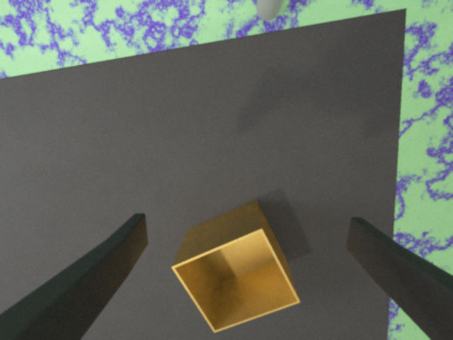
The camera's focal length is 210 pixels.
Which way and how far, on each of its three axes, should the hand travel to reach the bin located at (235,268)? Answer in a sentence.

0.1 cm to the left, 13.4 cm down and 13.1 cm forward to get there.

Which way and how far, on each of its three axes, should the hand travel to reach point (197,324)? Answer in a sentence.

5.3 cm to the left, 23.0 cm down and 13.4 cm forward to get there.

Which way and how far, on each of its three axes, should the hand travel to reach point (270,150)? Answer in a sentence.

3.6 cm to the right, 1.8 cm up and 13.5 cm forward to get there.

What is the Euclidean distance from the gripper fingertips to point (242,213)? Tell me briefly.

Approximately 12.4 cm.

